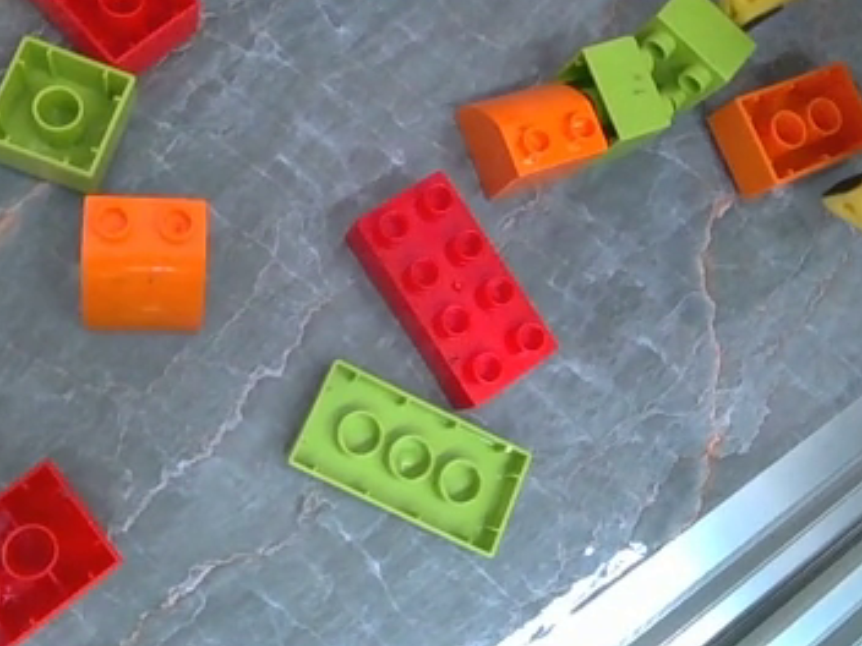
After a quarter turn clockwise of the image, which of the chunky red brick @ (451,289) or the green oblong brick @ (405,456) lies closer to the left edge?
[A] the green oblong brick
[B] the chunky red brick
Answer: [A] the green oblong brick
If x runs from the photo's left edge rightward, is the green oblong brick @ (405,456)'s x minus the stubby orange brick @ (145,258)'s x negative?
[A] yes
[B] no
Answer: [B] no
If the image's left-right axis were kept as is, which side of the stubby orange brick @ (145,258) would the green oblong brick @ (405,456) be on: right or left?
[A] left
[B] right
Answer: [B] right
